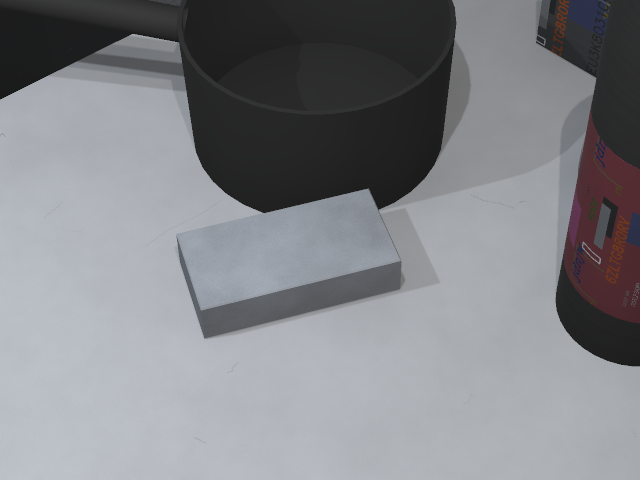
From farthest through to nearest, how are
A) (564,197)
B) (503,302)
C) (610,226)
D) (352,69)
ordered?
(352,69), (564,197), (503,302), (610,226)

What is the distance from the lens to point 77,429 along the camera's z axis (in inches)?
30.49

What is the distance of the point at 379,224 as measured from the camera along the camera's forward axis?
2.733 ft

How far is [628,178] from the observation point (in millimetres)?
695

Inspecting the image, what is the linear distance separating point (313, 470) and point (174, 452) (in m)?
0.077

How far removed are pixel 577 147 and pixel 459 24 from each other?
14.0 centimetres

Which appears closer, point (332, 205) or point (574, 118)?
point (332, 205)

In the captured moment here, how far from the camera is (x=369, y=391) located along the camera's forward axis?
789 mm

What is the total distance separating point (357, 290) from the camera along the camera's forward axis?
82.4 centimetres

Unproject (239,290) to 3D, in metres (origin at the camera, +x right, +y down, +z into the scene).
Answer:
(-0.046, 0.029, 0.801)

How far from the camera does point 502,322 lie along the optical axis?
32.27 inches

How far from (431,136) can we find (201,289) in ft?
0.586

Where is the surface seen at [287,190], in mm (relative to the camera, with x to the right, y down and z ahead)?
(-20, -30, 853)

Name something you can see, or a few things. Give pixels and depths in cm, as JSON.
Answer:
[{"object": "pot", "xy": [303, 76], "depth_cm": 95.2}]

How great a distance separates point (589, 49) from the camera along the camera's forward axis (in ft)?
3.090

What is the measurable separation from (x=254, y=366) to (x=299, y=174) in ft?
0.395

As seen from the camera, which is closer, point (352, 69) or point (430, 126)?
point (430, 126)

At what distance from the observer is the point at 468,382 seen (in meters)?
0.792
